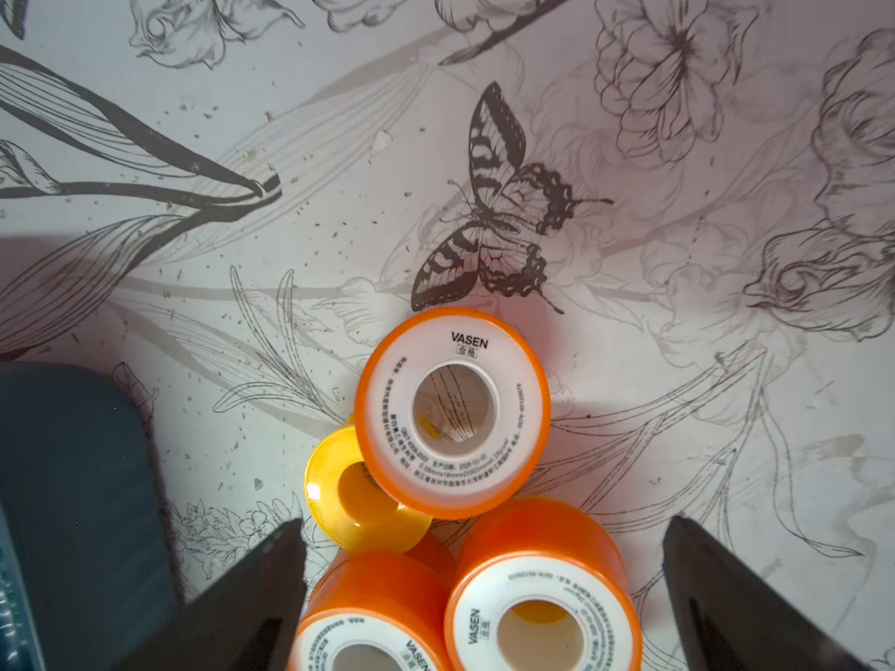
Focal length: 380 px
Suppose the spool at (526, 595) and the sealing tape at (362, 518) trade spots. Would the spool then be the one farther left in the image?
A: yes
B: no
A
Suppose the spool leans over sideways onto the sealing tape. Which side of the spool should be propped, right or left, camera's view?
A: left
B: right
A
